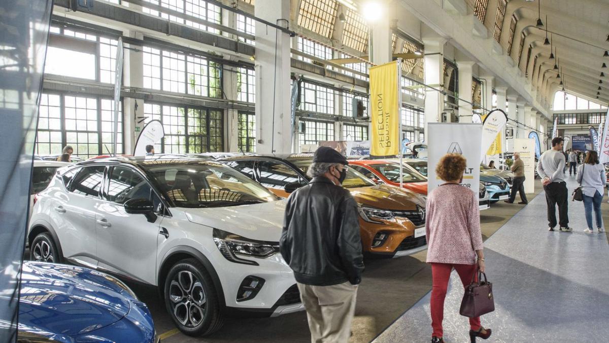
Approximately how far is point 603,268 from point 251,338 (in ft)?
17.2

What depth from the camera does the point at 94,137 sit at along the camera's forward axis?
22219 millimetres

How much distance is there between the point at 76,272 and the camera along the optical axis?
3.46 metres

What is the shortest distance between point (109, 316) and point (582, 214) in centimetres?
1320

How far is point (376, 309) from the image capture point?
5.10 m

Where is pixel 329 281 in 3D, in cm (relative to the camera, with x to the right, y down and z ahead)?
(14, 63, 288)

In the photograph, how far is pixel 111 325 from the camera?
276cm

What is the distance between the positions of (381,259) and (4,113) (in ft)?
20.6

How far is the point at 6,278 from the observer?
5.16 ft

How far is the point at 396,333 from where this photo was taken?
14.4 ft

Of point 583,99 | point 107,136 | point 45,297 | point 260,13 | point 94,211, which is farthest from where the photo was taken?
point 583,99

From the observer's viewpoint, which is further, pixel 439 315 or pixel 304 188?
pixel 439 315

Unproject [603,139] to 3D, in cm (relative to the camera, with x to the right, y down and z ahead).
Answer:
(697, -74, 1162)

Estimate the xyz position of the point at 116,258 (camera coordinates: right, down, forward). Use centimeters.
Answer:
(-176, 81, 468)

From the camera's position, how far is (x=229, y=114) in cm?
2838

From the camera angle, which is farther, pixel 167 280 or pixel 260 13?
pixel 260 13

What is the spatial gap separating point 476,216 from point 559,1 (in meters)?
28.4

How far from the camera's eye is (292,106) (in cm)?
2192

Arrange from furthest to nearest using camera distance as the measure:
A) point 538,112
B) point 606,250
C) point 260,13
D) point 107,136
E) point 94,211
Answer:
point 538,112 > point 107,136 > point 260,13 > point 606,250 > point 94,211

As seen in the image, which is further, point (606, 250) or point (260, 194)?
point (606, 250)

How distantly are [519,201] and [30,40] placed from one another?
682 inches

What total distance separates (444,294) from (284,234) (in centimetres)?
163

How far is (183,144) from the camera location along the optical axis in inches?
1048
